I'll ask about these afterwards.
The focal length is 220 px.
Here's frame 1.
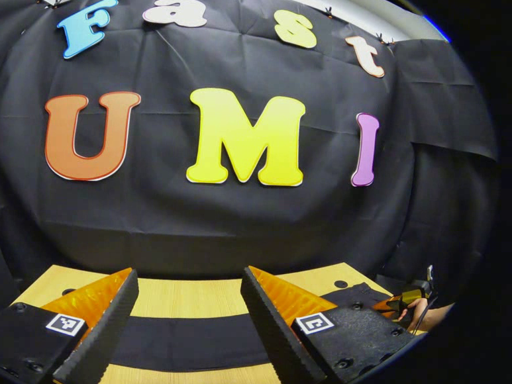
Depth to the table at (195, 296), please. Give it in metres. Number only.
0.530

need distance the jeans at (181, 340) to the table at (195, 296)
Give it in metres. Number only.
0.197

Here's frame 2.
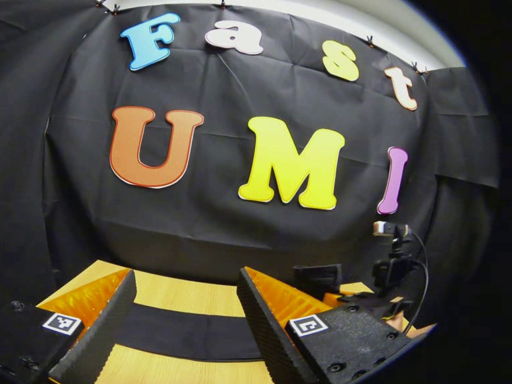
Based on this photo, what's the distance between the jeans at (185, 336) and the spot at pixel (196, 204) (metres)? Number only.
0.443

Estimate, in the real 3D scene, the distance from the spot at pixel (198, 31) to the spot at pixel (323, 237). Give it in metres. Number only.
1.050

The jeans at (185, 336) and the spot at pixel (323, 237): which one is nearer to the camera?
jeans at (185, 336)

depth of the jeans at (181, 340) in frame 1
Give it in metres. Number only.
0.337

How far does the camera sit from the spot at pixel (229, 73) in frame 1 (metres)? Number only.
0.556

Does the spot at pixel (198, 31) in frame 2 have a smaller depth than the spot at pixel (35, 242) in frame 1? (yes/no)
No.

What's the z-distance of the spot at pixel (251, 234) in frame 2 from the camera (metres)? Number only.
0.695

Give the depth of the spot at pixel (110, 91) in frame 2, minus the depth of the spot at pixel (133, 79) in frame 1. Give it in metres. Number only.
0.093

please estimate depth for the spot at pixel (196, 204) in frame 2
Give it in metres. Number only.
0.645

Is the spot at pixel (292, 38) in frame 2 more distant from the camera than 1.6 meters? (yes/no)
No.

